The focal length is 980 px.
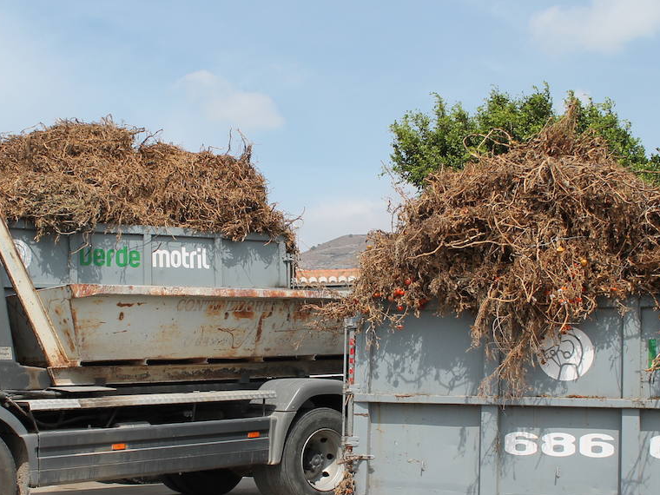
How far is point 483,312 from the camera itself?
6.40 metres

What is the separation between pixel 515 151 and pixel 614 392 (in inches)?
68.7

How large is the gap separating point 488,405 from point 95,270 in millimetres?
3894

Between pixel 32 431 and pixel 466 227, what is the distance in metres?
3.86

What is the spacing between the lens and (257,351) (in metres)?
9.36

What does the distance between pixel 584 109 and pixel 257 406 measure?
13415 mm

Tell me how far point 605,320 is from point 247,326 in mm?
3744

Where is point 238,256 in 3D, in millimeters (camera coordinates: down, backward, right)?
(90, -9433, -889)

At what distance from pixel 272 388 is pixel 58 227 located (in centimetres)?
253

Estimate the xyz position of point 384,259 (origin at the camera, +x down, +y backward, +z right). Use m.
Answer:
(0.09, -6.92, 0.38)

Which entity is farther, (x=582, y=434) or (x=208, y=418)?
(x=208, y=418)

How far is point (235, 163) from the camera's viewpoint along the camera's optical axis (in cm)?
985

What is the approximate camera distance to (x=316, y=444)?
373 inches

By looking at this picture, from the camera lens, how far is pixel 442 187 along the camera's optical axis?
22.6 ft

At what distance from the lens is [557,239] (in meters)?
6.40

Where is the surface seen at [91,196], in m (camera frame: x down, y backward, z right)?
(-0.45, -8.58, -2.11)

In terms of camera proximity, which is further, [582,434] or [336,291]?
[336,291]

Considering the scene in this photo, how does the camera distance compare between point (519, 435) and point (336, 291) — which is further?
point (336, 291)

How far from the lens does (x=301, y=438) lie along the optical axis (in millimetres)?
9272

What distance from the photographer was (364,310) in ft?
22.7

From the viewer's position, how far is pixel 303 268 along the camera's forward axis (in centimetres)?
1018
